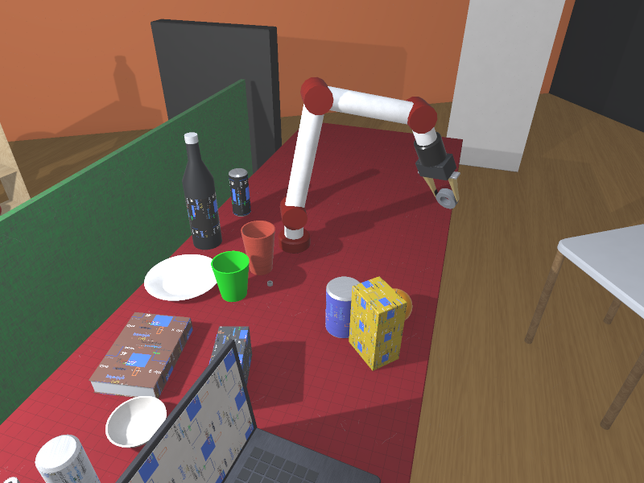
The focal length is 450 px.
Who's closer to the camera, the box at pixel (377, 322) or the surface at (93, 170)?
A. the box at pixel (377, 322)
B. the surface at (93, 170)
A
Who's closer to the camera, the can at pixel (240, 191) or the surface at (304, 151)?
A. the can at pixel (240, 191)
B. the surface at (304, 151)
B
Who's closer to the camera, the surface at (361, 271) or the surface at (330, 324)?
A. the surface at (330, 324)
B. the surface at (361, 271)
A
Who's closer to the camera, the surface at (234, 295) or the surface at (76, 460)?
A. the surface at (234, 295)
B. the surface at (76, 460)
B
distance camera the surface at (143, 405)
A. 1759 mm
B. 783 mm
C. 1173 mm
B
